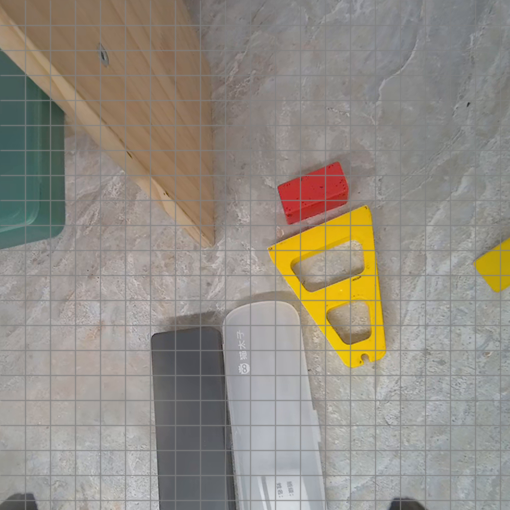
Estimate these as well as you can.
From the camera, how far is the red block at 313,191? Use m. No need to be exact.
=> 0.34
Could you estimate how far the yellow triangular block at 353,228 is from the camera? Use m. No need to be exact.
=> 0.34
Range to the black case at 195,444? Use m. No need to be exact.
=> 0.34
